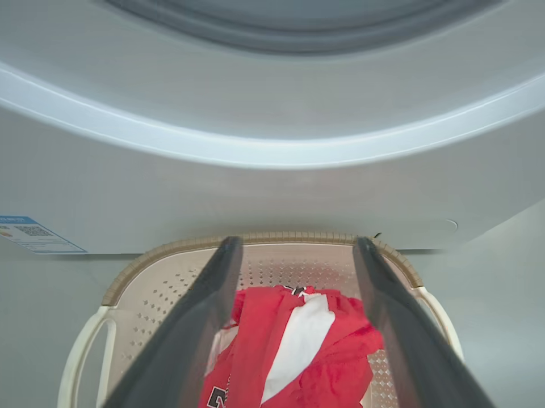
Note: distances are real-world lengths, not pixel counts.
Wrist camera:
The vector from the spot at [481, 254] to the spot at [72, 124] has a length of 59.0 centimetres.
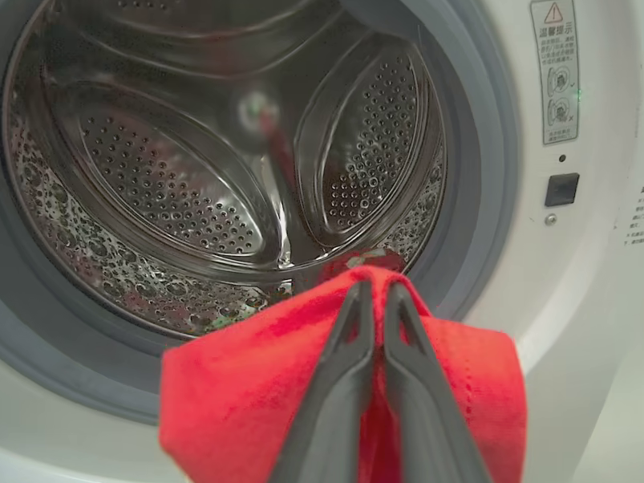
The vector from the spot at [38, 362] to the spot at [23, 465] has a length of 9.0 centimetres.
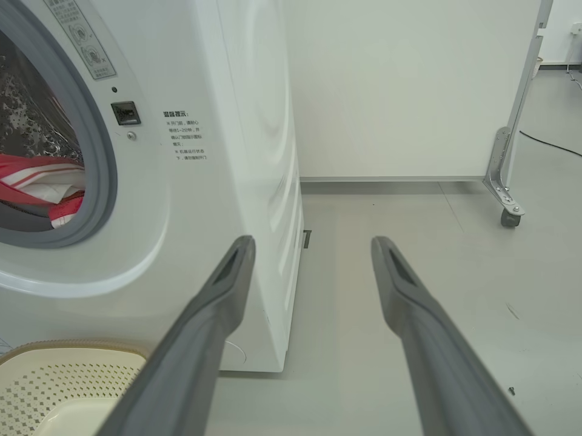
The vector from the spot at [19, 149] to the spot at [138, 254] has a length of 44.1 centimetres.
